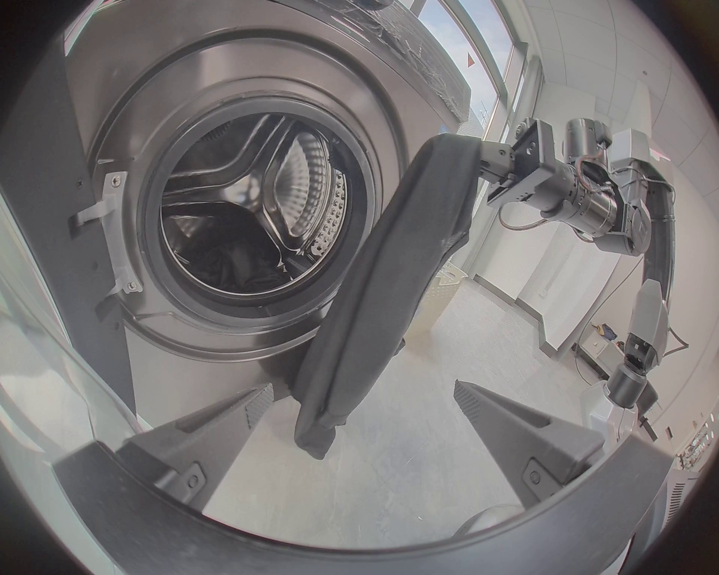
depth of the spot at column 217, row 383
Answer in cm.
~31.0 centimeters
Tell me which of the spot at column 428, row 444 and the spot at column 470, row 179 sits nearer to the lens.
the spot at column 470, row 179
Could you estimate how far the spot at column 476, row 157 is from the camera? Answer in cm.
~13.2 centimeters
